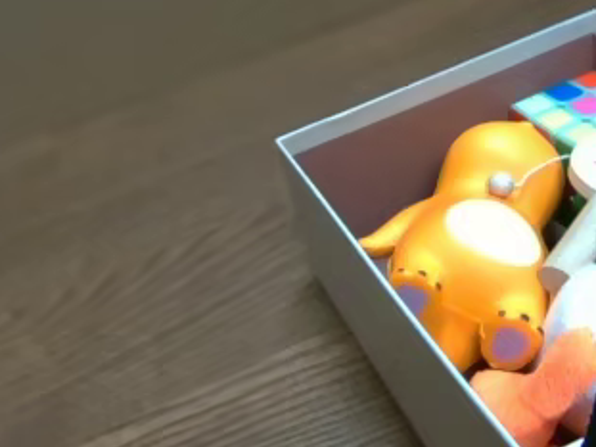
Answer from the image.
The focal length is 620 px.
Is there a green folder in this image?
no
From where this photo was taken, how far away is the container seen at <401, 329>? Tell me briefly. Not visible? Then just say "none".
Looks like 21.6 centimeters.
